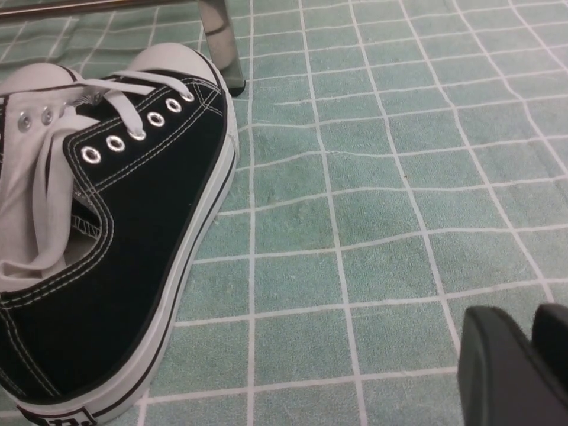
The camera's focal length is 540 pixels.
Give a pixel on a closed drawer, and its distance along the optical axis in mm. I don't see a closed drawer.
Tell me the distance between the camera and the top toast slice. I can't find the top toast slice in this picture.
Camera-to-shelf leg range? 416mm
